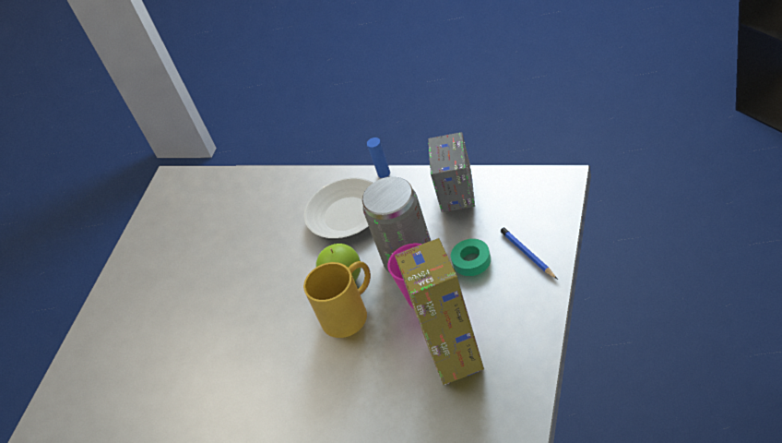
Relative to the camera, the pencil seen at (527, 252) sits at a depth of 150 cm.
Between the box seen at (451, 172) and the point at (725, 88), the lens is nearest to the box seen at (451, 172).
From the viewpoint, the point at (677, 231) is farther than the point at (451, 331) by approximately 107 cm.
The range from the camera to the point at (434, 143) is 160 cm.
From the lens, the point at (418, 340) is about 145 cm away.
